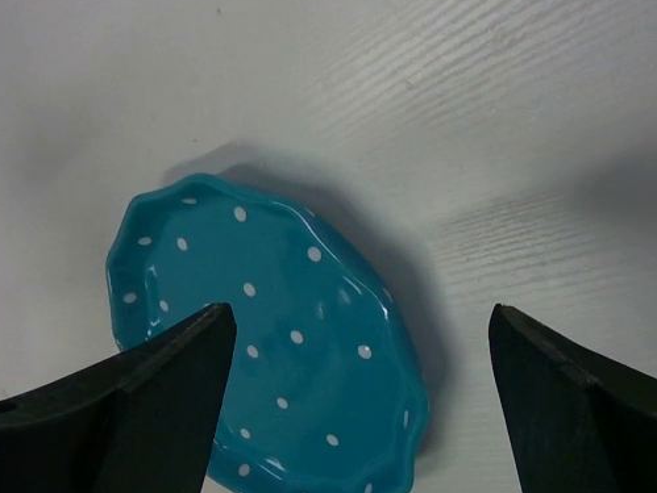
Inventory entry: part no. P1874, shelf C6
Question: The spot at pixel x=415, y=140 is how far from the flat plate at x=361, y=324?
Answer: ~8cm

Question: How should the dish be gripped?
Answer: Gently, by its rim.

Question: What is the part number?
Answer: P1874

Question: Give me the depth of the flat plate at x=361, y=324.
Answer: Close to 23cm.

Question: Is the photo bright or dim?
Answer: The photo is rather dim, with soft shadows on the surface.

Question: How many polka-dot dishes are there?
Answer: There is one polka-dot dish.

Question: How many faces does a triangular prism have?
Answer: Five faces

